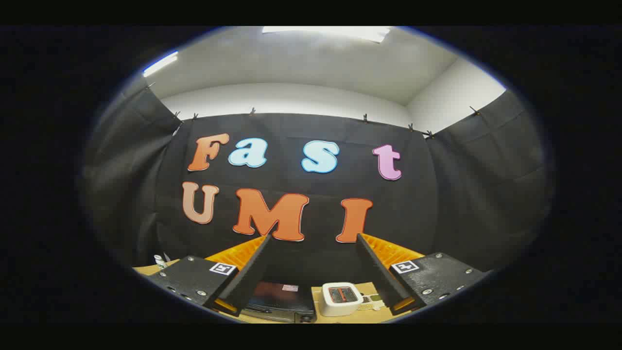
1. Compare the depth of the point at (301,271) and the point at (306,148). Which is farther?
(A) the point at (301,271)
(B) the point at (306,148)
B
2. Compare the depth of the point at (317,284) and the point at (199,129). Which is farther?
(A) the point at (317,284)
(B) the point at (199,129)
B
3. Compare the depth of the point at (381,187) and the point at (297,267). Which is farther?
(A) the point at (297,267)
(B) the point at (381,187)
B
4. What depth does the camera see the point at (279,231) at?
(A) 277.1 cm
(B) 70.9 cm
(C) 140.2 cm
B
